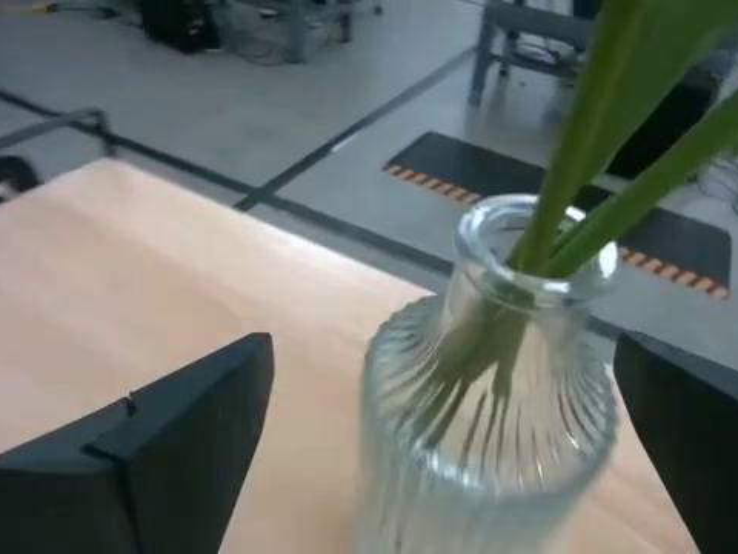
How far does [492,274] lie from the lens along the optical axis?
8.8cm

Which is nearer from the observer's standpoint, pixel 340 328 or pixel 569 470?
pixel 569 470

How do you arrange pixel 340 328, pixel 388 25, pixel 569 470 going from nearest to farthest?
pixel 569 470
pixel 340 328
pixel 388 25

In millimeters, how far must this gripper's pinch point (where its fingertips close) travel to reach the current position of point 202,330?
154

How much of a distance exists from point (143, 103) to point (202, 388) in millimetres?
2853

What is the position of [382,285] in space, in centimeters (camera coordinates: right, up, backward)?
(0.7, -0.4, -25.8)

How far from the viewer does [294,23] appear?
2.998 metres

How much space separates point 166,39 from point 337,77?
1080 millimetres

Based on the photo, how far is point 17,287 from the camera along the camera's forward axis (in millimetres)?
246

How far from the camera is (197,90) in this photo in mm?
2727

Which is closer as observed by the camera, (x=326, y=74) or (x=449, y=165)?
(x=449, y=165)

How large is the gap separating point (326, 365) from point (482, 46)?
2.841 meters

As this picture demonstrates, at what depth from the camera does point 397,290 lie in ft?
0.841

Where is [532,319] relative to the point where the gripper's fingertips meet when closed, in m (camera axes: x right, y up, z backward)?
(0.010, 0.010, 0.019)

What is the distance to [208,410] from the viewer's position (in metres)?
0.081

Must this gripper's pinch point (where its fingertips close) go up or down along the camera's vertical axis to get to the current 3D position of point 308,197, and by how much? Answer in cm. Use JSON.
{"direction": "up", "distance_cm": 34.2}

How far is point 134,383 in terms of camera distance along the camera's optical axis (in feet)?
0.683

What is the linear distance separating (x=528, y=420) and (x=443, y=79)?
3.246 metres

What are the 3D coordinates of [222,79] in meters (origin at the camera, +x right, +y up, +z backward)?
(-0.813, 1.104, -2.846)

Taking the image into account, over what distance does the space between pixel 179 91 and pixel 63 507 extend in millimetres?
2984

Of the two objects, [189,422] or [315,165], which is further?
[315,165]

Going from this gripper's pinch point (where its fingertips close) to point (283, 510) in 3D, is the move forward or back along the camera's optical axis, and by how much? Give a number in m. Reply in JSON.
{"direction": "forward", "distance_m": 0.064}

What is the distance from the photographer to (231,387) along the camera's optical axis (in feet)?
0.288

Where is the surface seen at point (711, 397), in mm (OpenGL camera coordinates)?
(53, -19, -73)

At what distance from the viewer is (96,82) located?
2711 mm

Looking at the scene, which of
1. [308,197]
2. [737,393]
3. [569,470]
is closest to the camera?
[737,393]

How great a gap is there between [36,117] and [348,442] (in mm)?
2785
